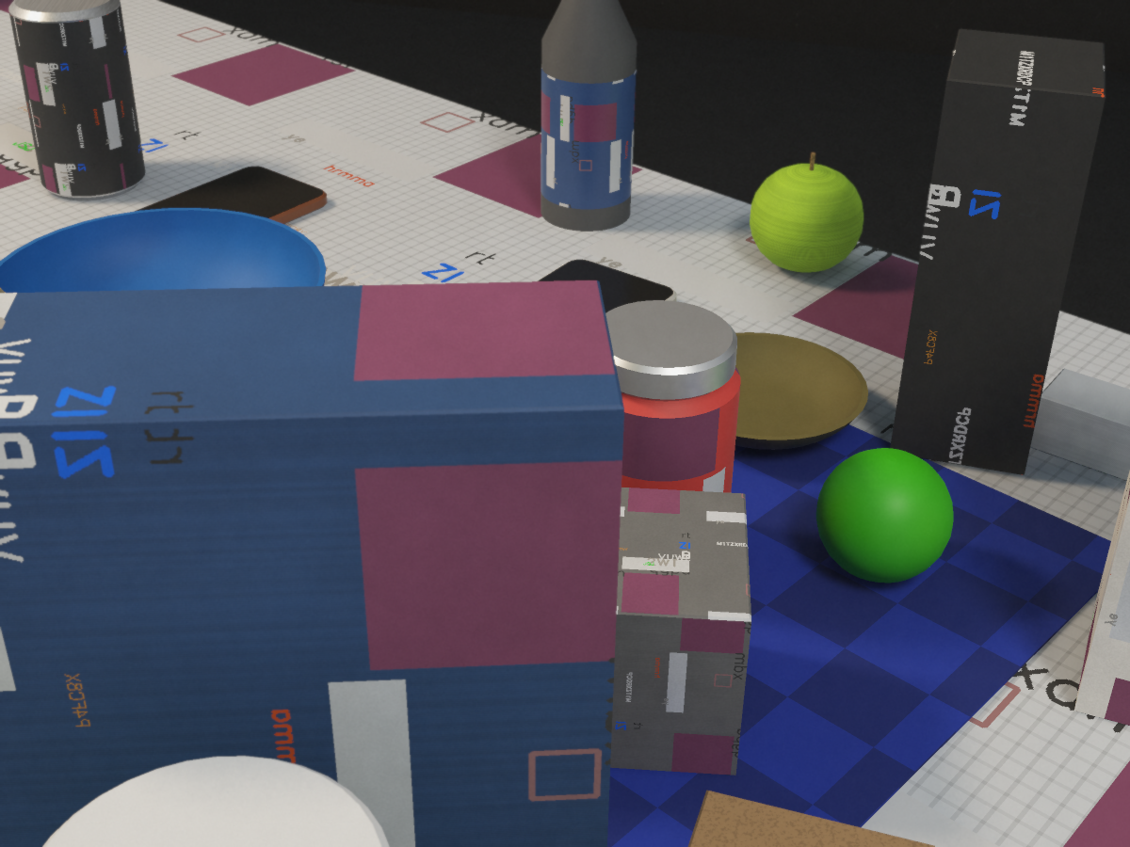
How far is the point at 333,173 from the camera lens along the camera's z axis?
1007 mm

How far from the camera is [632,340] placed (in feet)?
1.949

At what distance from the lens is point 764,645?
0.607 meters

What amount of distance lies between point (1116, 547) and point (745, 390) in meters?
0.255

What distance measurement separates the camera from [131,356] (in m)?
0.362

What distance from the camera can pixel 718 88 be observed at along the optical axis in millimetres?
2972

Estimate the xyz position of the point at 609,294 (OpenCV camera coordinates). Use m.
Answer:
(0.025, -0.073, 0.845)

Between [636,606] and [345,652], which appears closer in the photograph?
[345,652]

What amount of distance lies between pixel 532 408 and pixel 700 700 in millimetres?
215

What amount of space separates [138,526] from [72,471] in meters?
0.021

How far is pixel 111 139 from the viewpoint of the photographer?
0.948 metres

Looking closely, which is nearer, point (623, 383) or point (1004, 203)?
point (623, 383)

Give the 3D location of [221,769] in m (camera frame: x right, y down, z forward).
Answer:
(-0.078, 0.079, 0.343)

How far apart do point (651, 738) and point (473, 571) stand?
0.637ft

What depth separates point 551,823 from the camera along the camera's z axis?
41.8 centimetres

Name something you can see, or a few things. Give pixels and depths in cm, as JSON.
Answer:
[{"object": "can", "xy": [79, 96], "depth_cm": 92.5}, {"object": "box", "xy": [997, 245], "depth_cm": 65.6}]

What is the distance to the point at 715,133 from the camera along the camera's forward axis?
277.5 centimetres

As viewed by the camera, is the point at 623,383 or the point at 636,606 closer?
the point at 636,606
